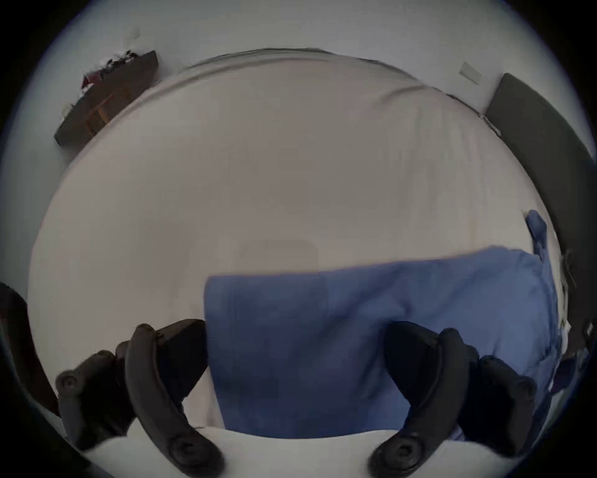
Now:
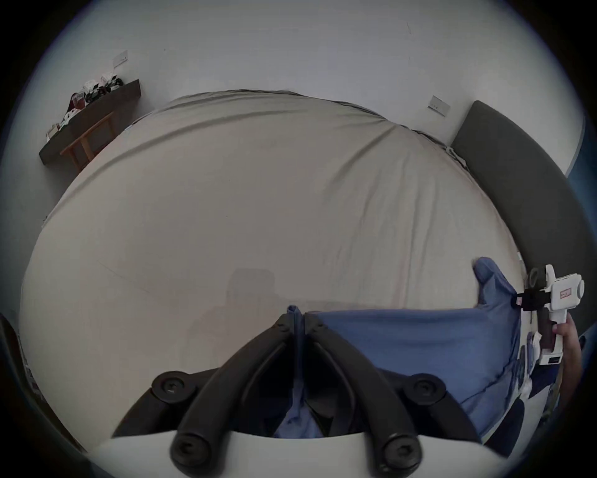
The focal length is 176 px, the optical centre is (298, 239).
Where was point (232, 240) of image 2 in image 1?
[269, 116]
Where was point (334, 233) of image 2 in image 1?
[395, 128]
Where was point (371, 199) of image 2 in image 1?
[423, 119]
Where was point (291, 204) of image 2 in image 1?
[340, 100]
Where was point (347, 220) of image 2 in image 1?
[406, 123]
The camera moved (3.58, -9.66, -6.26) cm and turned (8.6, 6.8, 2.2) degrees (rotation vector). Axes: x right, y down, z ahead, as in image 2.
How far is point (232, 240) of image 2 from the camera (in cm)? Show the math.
Same point in image 1: (269, 116)
Lens distortion: too large to triangulate
Depth ≈ 21.7 cm
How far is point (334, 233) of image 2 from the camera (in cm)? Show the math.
Same point in image 1: (395, 128)
Lens distortion: too large to triangulate
Depth ≈ 24.9 cm
